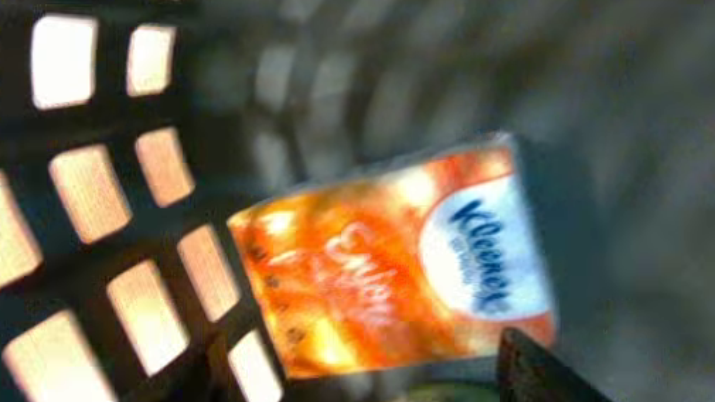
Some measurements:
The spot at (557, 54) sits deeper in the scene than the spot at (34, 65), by 2.1 centimeters.
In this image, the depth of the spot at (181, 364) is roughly 7.9 centimeters.
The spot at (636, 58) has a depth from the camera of 10.5 centimeters.
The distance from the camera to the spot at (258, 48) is 13.0 centimeters.
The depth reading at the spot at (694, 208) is 11.2 centimeters.
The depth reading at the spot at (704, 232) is 11.3 centimeters.
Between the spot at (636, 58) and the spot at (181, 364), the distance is 11.6 centimeters.
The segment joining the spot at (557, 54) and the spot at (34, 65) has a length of 11.3 centimeters.
